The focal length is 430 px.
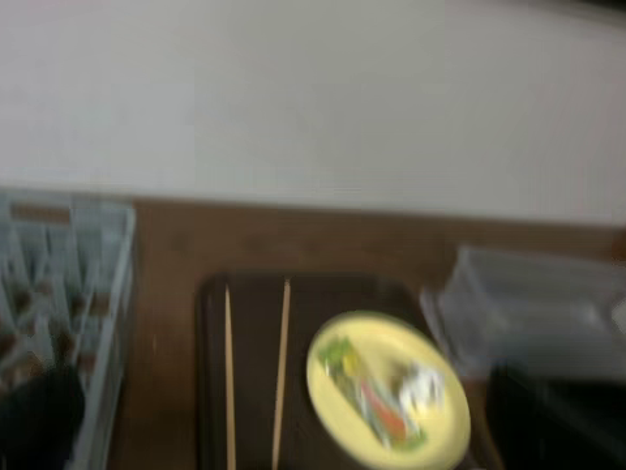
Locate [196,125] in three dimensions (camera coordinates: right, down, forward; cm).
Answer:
(-16.5, -15.3, 58.4)

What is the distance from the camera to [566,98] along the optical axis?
2.352 ft

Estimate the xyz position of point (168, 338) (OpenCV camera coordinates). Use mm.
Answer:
(-162, 116, 462)

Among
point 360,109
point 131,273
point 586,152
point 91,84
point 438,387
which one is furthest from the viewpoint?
point 586,152

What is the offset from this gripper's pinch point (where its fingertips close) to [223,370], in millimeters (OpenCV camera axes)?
(-89, 111, 355)

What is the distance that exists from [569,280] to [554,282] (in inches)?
0.94

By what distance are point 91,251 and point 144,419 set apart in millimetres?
206

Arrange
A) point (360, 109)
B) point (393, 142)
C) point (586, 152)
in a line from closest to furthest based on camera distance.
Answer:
point (360, 109)
point (393, 142)
point (586, 152)

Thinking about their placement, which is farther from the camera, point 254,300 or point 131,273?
point 254,300

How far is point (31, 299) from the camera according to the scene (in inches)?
17.21

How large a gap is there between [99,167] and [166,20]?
229 millimetres

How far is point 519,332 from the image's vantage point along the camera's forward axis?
515mm

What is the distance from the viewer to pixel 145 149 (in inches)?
23.11

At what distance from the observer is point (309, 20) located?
0.530 meters

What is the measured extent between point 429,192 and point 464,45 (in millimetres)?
259

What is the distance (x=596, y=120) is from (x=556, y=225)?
0.226 metres

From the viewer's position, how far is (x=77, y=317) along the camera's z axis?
0.436 metres

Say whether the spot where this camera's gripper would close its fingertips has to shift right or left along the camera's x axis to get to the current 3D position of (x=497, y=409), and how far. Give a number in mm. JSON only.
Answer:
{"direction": "right", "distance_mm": 49}

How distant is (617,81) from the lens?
0.719 meters

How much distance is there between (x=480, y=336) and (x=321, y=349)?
7.59 inches

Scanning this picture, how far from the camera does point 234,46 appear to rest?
52.7cm

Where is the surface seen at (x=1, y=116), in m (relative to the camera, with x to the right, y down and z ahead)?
(-0.396, -0.150, 0.506)

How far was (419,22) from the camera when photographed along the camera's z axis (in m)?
0.569

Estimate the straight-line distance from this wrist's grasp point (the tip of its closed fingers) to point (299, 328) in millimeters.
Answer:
433

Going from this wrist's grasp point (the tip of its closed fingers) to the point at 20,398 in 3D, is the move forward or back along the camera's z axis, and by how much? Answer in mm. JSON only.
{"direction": "back", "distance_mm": 23}
